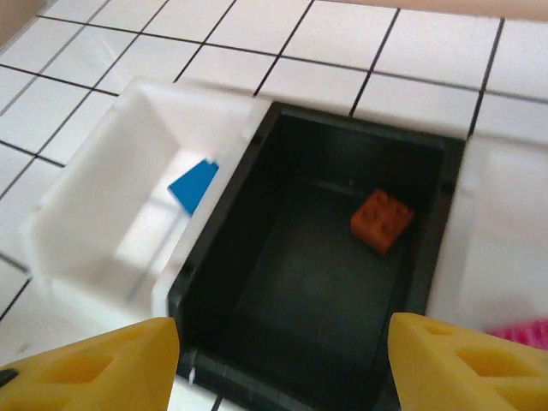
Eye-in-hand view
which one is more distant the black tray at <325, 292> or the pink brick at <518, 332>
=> The black tray
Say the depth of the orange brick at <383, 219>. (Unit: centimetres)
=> 23.1 centimetres
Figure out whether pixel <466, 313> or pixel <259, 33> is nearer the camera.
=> Pixel <466, 313>
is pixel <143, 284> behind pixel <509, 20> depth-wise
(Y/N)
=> N
